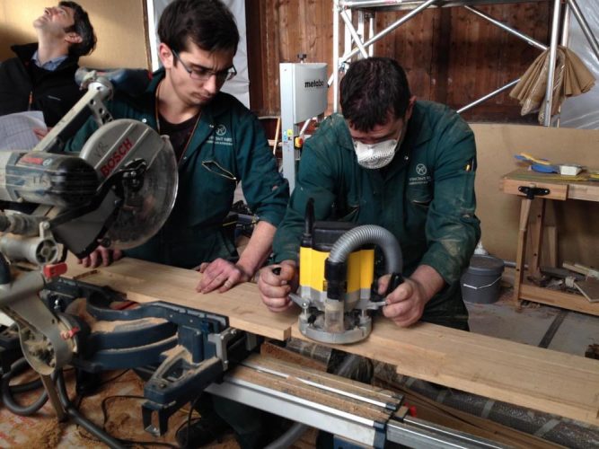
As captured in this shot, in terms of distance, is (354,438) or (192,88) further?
(192,88)

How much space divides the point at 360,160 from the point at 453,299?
2.36ft

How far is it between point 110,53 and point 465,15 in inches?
151

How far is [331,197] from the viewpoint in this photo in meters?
1.72

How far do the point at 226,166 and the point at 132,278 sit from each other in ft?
1.69

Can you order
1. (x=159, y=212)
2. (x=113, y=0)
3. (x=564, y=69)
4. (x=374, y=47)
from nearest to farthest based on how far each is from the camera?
1. (x=159, y=212)
2. (x=564, y=69)
3. (x=113, y=0)
4. (x=374, y=47)

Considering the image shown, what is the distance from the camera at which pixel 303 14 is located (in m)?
7.12

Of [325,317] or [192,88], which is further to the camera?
[192,88]

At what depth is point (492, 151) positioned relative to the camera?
13.4 ft

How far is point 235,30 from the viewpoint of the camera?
1608mm

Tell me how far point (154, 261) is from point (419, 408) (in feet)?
3.43

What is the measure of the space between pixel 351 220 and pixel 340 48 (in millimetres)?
5393

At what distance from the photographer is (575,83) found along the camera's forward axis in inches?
147

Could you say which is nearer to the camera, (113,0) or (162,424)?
(162,424)

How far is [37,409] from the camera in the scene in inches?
81.0

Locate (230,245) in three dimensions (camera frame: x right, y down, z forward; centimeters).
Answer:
(-26, 8, 196)

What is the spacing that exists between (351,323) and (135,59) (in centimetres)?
475

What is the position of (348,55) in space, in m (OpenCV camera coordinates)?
(0.43, -1.48, 4.61)

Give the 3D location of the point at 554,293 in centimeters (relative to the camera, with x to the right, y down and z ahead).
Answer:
(171, 46, 352)

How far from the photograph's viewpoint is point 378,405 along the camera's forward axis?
43.1 inches

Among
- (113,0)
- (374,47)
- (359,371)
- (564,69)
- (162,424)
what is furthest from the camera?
(374,47)

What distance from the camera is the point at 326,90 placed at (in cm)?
429

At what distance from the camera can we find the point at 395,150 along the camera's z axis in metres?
1.57
